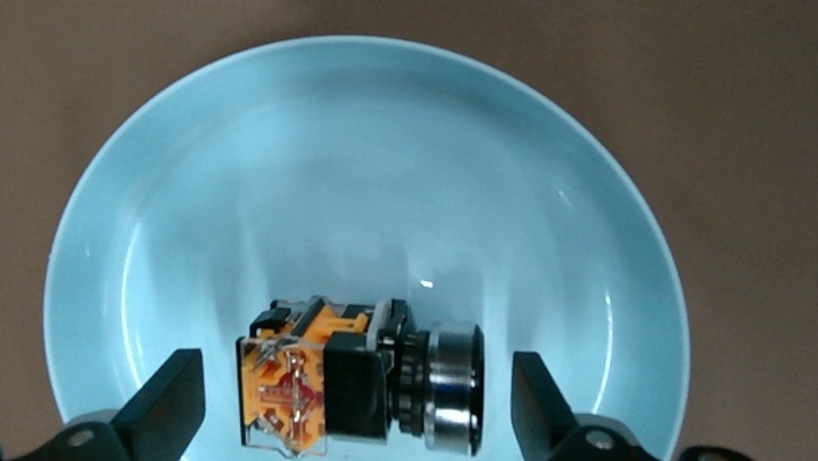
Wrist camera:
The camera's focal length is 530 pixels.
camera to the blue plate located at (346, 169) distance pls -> around 0.153 m
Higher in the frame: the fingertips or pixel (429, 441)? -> the fingertips
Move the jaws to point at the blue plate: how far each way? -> left 0.003 m; up 0.067 m
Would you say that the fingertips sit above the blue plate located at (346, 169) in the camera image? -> no
